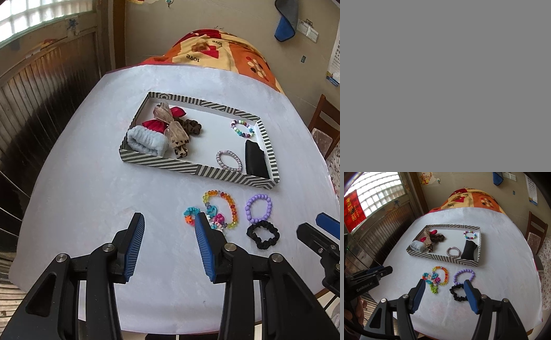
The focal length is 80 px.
Prompt: Guess how far the worktop @ (505, 249) is from the lens.
Response: That's 29.0 centimeters.

Prompt: The spot at (416, 305) is it farther from camera than the spot at (394, 289)?
Response: no

Prompt: Please verify whether the lens is less than 62 centimeters from the black pouch @ (468, 250).
Response: yes

Prompt: Depth to the striped tray @ (442, 258), please.
Response: Maybe 30.4 centimeters.

Prompt: closer to camera: the spot at (503, 230) or the spot at (392, 284)?
Response: That would be the spot at (392, 284).

Prompt: At what distance from the camera does the spot at (457, 314) appear?
Response: The depth is 19.5 centimeters.

Prompt: camera to the spot at (415, 316) longer than camera to the spot at (415, 277)?
Response: no

